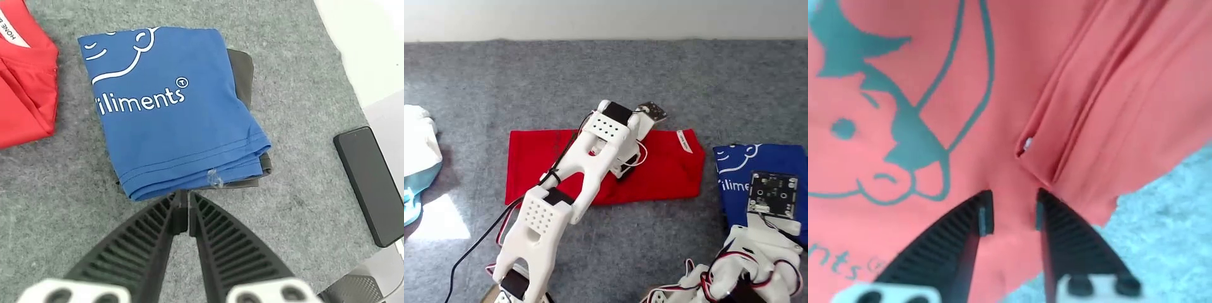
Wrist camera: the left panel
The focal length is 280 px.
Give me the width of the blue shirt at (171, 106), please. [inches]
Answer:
About 5.5 inches across.
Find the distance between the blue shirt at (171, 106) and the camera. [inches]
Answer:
It's about 10.9 inches away.
